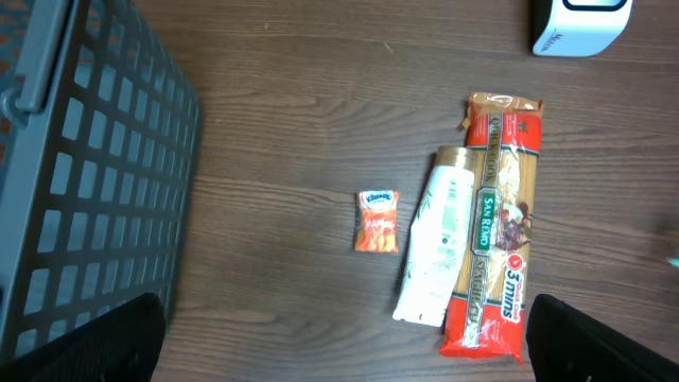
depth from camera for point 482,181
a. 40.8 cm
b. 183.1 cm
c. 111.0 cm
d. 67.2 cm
a
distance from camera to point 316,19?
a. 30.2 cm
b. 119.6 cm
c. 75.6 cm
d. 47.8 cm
d
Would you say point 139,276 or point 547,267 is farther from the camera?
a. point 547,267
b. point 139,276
a
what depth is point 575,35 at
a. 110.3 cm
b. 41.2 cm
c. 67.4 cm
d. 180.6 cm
b
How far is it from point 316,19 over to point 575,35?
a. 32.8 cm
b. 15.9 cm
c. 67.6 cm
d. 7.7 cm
a
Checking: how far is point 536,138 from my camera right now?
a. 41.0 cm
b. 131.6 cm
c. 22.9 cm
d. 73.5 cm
a
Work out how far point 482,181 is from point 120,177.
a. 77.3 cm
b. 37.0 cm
b
